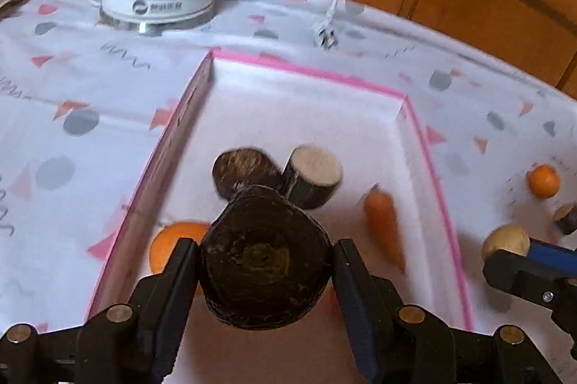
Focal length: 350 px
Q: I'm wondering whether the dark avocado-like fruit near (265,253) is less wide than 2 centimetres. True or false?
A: false
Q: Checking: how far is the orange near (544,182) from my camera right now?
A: 28.9 centimetres
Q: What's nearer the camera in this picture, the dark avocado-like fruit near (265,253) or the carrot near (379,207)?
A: the dark avocado-like fruit
